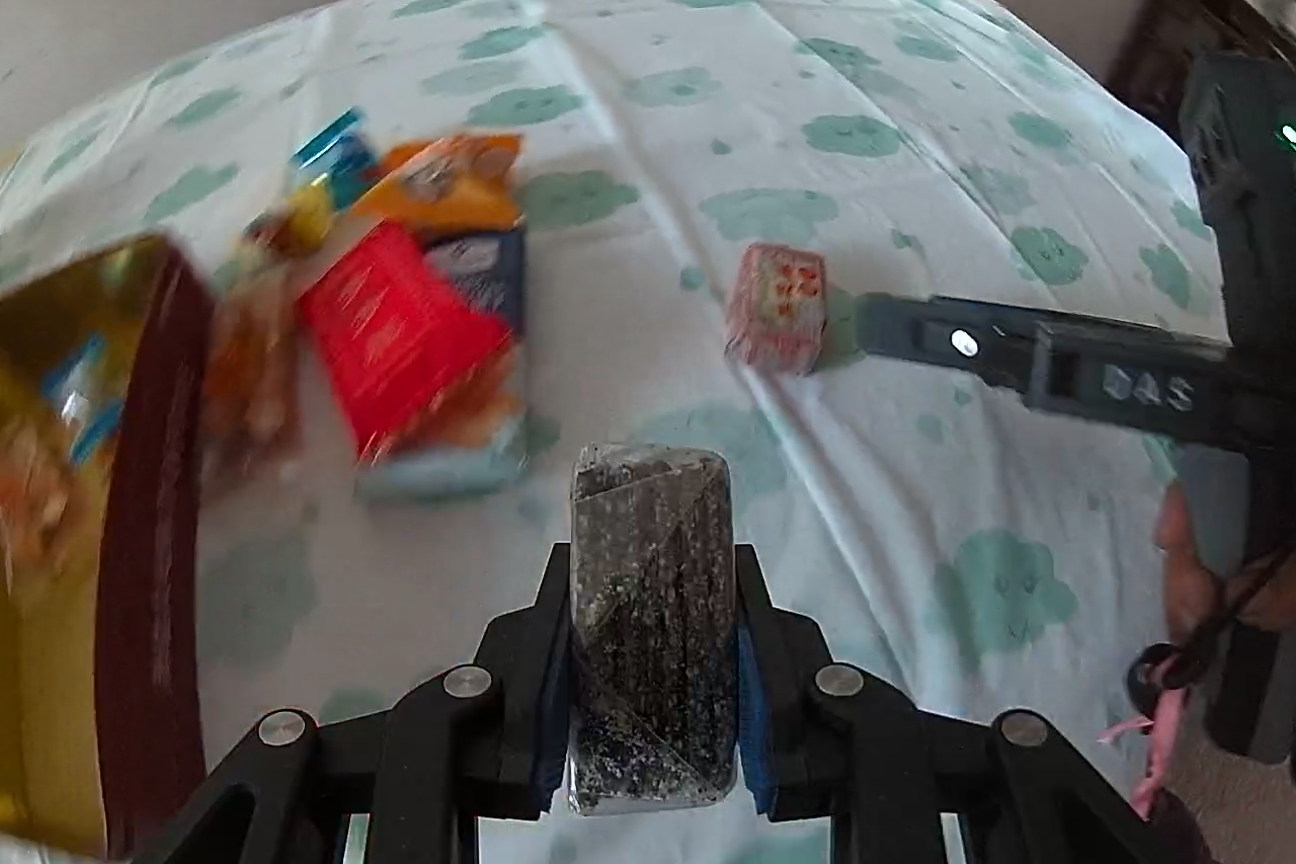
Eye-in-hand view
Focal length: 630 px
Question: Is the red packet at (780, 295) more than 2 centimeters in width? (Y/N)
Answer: Y

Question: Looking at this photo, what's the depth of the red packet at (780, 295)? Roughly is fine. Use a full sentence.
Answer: Judging by eye, the red packet at (780, 295) is 22 centimeters from the camera.

